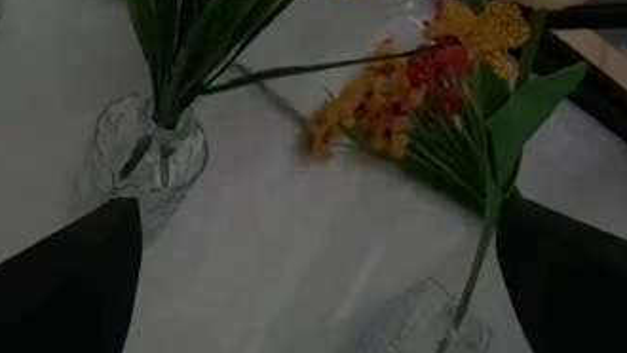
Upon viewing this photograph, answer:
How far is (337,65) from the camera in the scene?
0.54 meters

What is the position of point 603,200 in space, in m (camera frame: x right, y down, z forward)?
(0.287, 0.022, 0.636)

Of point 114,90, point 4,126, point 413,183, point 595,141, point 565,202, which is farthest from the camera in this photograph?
point 595,141

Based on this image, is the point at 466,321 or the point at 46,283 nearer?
the point at 46,283

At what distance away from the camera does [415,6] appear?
0.67 m

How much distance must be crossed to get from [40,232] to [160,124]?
0.14 m

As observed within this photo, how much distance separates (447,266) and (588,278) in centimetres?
42.7

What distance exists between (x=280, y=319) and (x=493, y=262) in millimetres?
209

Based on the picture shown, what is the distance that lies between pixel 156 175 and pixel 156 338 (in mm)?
111

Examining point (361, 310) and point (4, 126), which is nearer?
point (4, 126)

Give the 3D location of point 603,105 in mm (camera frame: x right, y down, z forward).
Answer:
(324, -81, 707)

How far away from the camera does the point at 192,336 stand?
375 mm

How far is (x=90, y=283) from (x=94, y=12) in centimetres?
42.5

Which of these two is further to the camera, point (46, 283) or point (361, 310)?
point (361, 310)

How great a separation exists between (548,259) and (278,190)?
14.60 inches

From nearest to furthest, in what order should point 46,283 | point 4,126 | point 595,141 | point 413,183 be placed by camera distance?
point 46,283 < point 4,126 < point 413,183 < point 595,141

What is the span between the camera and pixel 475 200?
1.750ft

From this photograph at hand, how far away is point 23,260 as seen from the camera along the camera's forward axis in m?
0.08

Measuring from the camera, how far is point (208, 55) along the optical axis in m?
0.23

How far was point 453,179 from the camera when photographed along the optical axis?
0.53 meters

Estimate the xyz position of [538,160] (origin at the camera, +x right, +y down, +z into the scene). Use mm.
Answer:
(219, -17, 620)

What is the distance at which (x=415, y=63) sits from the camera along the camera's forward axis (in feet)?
1.83

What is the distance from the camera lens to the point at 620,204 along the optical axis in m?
0.65
